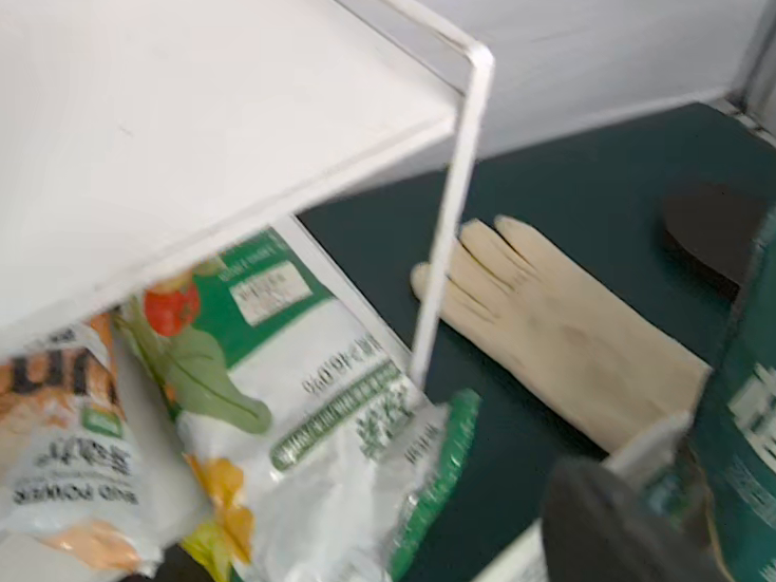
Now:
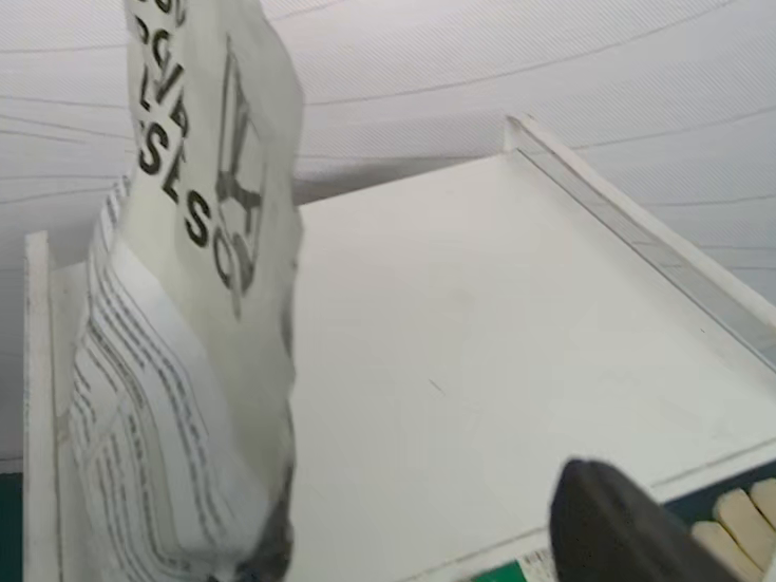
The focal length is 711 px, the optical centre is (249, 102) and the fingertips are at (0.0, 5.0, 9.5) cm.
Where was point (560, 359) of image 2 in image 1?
[246, 92]
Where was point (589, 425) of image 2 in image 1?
[264, 142]
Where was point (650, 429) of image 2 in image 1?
[319, 133]
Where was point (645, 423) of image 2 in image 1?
[315, 129]
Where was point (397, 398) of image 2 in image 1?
[81, 148]
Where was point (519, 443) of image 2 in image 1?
[199, 166]
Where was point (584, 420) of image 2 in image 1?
[261, 139]
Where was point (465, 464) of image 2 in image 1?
[143, 189]
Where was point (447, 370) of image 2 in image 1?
[135, 116]
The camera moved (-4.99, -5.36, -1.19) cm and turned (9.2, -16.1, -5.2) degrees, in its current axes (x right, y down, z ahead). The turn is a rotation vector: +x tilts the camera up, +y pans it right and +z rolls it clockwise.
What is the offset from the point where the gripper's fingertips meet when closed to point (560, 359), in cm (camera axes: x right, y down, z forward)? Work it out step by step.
In image 1: (246, 92)
Lens distortion: small, but non-square pixels can throw off triangulation
Depth by eye ≈ 29.9 cm
Right of the camera ≈ 13.1 cm
Down from the camera ≈ 10.1 cm
From the fingertips = (right, down, depth) − fingertips = (13.1, 10.1, 29.9) − (0.0, 5.0, 9.5) = (13.1, 5.1, 20.4) cm
Between the fingers? no
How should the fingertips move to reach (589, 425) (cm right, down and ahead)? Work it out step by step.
In image 1: (264, 142)
Lens distortion: small, but non-square pixels can throw off triangulation
Depth by eye ≈ 27.0 cm
Right of the camera ≈ 13.0 cm
Down from the camera ≈ 11.5 cm
From the fingertips = (right, down, depth) − fingertips = (13.0, 11.5, 27.0) − (0.0, 5.0, 9.5) = (13.0, 6.5, 17.5) cm
Between the fingers? no
